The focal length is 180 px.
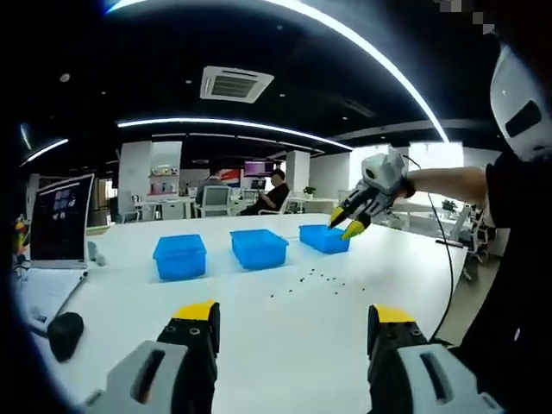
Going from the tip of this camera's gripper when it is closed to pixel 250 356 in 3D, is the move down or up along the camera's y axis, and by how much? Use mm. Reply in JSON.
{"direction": "down", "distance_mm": 102}

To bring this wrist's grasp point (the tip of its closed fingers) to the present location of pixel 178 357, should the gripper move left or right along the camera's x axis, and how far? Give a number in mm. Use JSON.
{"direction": "left", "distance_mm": 40}

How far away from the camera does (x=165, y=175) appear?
3170 mm

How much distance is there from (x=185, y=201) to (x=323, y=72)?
2961 mm

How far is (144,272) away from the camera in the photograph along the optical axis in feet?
1.023

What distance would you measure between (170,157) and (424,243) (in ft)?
14.468

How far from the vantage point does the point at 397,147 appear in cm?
357.9

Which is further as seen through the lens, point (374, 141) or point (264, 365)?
point (374, 141)

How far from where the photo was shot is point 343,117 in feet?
10.091

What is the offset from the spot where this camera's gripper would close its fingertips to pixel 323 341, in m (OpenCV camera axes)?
(0.047, 0.100, 0.067)

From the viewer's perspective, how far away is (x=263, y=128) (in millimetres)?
3659

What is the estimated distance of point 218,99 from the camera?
2.238m

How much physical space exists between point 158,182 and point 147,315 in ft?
13.205

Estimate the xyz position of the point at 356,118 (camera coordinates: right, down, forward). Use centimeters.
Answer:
(136.4, -208.5, 302.1)

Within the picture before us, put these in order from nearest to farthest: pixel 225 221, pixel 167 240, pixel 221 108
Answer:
pixel 167 240
pixel 225 221
pixel 221 108

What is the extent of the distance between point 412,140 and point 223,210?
13.905 feet

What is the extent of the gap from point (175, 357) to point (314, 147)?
16.728 feet

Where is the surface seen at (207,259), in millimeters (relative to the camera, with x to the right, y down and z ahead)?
(-214, 96, 440)

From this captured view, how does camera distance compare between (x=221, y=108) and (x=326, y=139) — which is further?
(x=326, y=139)

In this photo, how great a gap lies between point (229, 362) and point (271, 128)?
13.654ft

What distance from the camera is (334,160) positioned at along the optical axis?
4707mm

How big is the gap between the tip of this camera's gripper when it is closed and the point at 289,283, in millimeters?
234

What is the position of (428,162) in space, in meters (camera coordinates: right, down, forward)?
(3.032, -1.307, 2.920)

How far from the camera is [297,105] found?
9.058ft

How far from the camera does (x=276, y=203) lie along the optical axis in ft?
8.198

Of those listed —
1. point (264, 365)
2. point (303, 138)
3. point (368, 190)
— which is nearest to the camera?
point (264, 365)

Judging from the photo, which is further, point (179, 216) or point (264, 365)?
point (179, 216)
